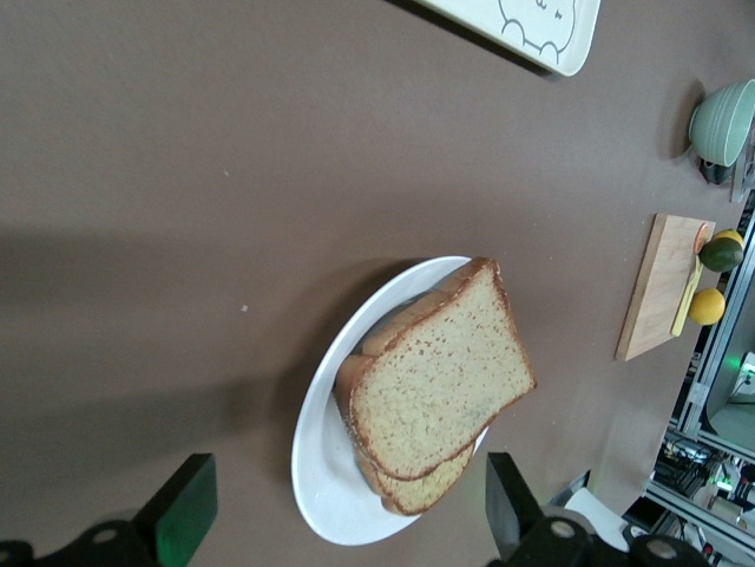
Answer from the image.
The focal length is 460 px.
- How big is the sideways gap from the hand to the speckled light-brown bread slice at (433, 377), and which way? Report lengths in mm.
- right by 44 millimetres
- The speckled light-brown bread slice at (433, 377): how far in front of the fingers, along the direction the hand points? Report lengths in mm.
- ~133 millimetres
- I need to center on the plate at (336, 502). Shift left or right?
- left
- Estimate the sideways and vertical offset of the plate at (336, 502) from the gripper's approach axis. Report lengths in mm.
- left by 20 millimetres, down by 96 millimetres
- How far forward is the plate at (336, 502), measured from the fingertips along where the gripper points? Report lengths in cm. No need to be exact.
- ~14 centimetres
